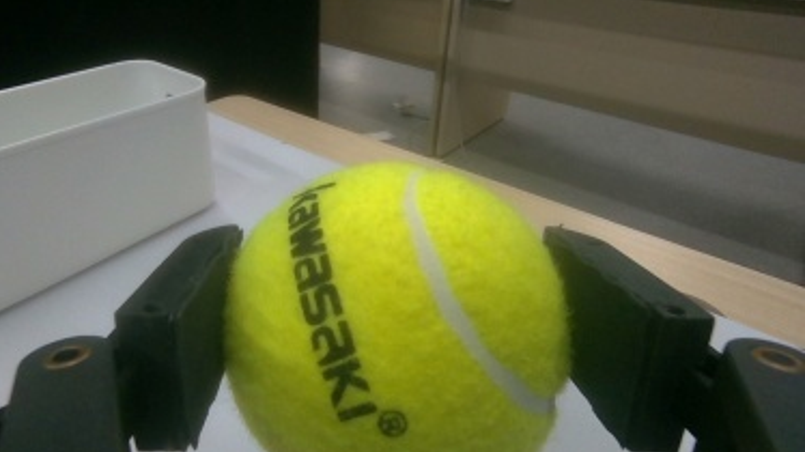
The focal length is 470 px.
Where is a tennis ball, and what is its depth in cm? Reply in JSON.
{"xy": [397, 358], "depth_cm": 6.9}
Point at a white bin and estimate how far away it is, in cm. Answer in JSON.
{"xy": [48, 168], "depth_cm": 25.6}
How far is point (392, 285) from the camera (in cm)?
7.0
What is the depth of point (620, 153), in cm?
204.0
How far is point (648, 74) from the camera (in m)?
1.371
